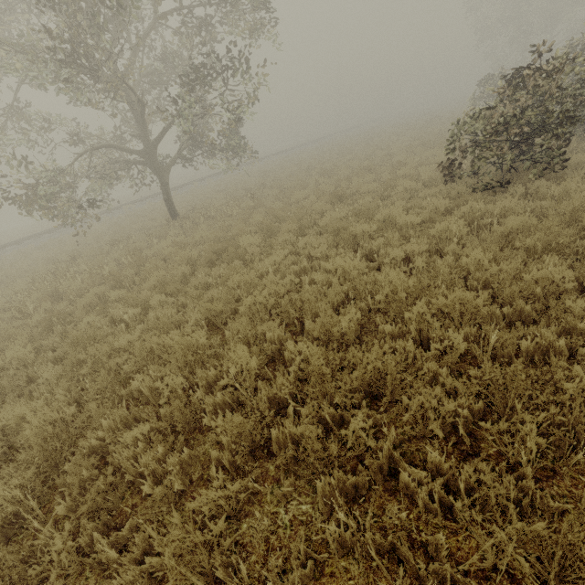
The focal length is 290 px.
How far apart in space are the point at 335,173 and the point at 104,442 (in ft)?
48.8

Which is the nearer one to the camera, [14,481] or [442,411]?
[442,411]

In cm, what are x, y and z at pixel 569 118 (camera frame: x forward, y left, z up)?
(622, -588, 370)

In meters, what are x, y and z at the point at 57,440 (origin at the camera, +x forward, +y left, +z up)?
(3.56, 2.86, -1.80)

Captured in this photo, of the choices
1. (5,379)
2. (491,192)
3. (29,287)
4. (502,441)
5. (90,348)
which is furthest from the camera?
(29,287)

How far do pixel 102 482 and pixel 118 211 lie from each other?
27.1 metres

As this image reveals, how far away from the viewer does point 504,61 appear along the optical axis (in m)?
32.8

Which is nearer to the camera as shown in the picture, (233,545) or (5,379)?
(233,545)

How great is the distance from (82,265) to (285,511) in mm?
11358

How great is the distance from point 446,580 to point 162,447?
9.07 feet

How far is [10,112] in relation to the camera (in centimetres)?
1241

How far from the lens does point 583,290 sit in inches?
165

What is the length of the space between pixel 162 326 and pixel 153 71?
14.5m

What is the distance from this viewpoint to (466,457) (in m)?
2.71

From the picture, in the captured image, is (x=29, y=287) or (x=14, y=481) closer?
(x=14, y=481)

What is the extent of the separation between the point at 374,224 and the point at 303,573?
6.25m

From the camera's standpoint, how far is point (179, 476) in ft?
9.96

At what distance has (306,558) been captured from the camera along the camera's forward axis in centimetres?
236

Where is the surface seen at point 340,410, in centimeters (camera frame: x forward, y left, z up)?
(334, -55, -135)

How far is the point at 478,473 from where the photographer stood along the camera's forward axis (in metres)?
2.23

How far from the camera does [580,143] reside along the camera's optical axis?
866 cm

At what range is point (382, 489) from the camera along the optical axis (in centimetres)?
265

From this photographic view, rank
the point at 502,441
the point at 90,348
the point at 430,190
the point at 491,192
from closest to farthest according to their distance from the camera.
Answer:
the point at 502,441 → the point at 90,348 → the point at 491,192 → the point at 430,190
